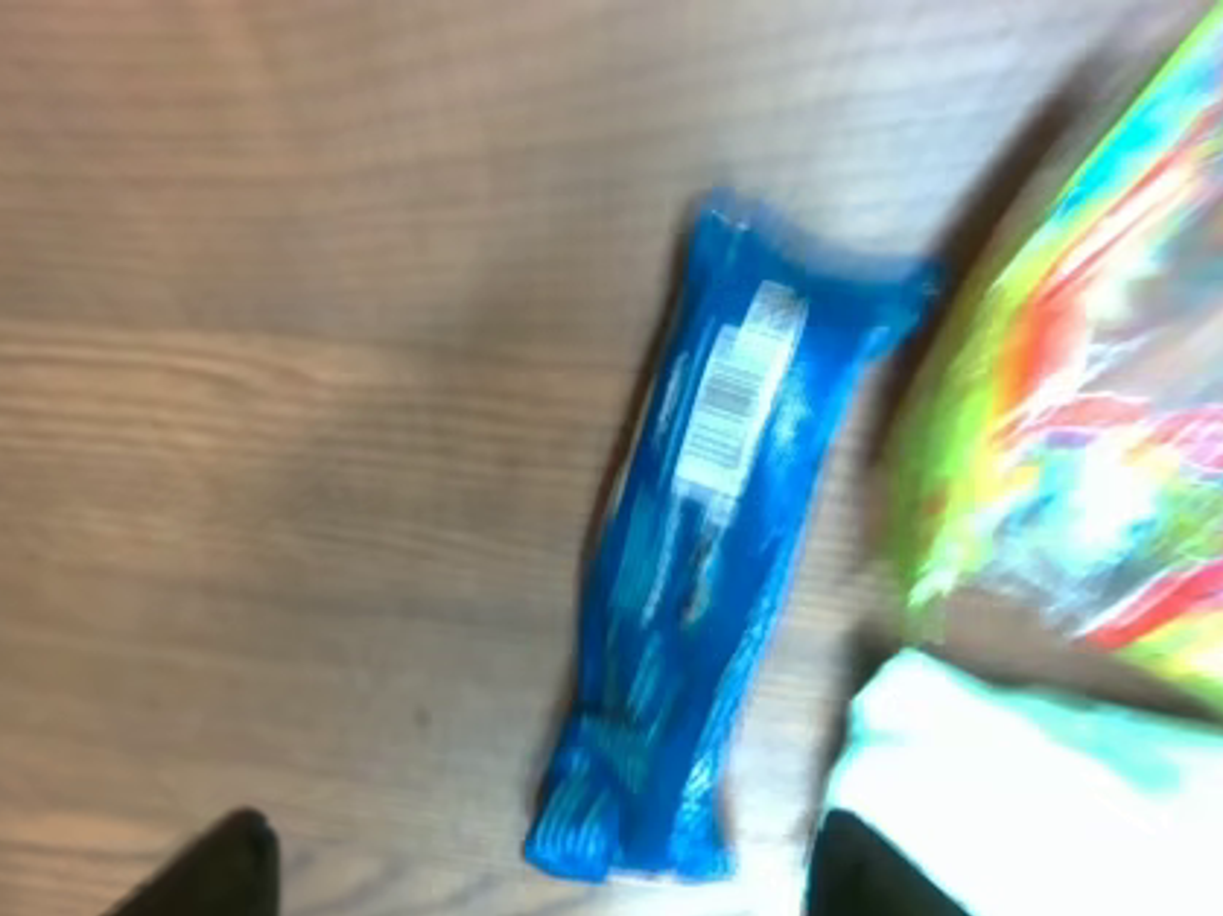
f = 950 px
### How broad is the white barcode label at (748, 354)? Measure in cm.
1.6

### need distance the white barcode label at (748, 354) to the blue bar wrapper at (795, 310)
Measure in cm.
1.4

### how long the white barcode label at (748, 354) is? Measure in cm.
5.0

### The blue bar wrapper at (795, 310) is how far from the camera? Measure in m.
0.211

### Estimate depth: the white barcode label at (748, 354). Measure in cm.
21.4

